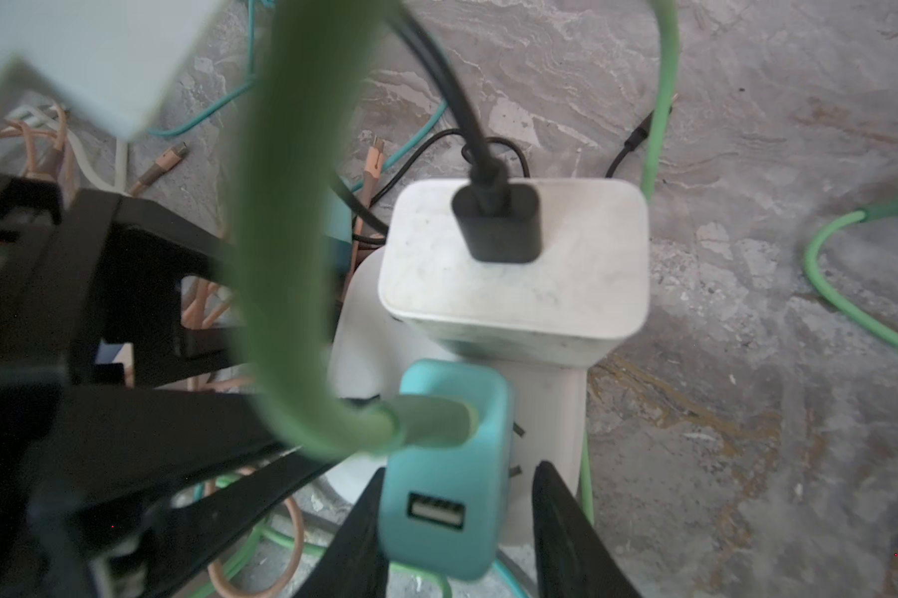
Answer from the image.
<question>Trimming the image from the top edge downward, which of the white adapter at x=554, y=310 or the teal plug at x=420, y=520 stays visible longer?
A: the white adapter
B: the teal plug</question>
<answer>B: the teal plug</answer>
<question>A curtain is lowered over the photo from its top edge. Which of the white adapter or the teal plug gets covered first?
A: the white adapter
B: the teal plug</question>
<answer>A: the white adapter</answer>
